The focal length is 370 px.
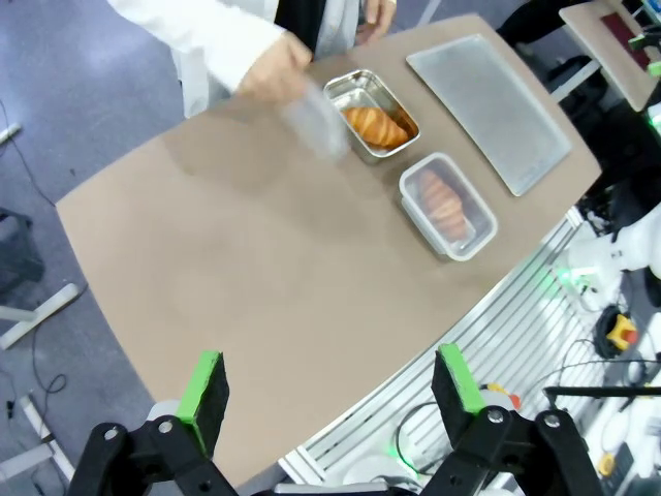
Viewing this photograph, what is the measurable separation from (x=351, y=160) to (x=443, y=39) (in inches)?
18.95

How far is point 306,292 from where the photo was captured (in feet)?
2.021

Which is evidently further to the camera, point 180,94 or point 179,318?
point 180,94

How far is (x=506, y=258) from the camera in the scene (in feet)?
2.341

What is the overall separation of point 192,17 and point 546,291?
994 millimetres

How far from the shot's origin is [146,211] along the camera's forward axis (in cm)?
59.0

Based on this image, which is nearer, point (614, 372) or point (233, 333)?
point (233, 333)

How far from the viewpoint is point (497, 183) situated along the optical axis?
2.471 ft

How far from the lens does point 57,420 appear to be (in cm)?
117.4

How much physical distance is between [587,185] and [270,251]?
831 mm

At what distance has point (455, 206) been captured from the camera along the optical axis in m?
0.666

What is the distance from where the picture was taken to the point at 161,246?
58.4 centimetres

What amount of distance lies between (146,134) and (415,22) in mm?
1749

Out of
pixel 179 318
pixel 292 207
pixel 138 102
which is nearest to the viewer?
pixel 179 318

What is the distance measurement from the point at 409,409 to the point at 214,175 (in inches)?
23.99

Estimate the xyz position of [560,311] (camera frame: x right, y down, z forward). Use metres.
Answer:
(0.625, 0.157, 0.878)

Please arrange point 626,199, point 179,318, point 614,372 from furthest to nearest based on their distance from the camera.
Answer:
point 626,199, point 614,372, point 179,318

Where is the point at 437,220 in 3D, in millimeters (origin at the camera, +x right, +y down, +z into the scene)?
(199, -61, 675)

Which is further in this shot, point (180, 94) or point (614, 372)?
point (180, 94)

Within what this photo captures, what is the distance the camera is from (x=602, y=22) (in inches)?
54.02

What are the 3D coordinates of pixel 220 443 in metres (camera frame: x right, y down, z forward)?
(-0.176, 0.305, 0.532)

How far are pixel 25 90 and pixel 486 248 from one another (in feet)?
7.614

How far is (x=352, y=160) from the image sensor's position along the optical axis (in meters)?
0.692
